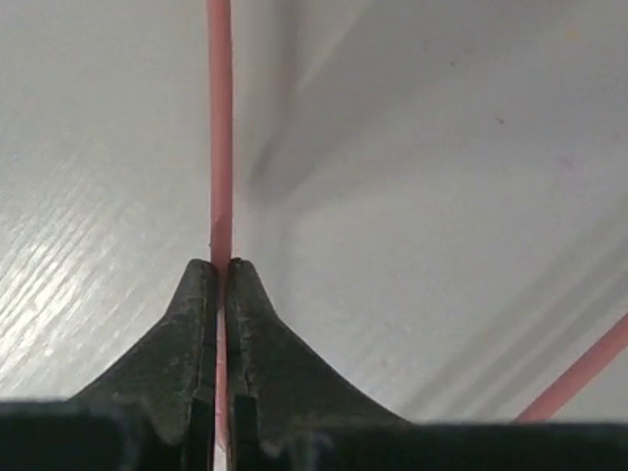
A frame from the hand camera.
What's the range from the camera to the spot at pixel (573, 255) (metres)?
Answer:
0.157 meters
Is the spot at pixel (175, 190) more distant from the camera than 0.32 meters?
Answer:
No
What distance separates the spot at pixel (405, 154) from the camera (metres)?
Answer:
0.146 meters
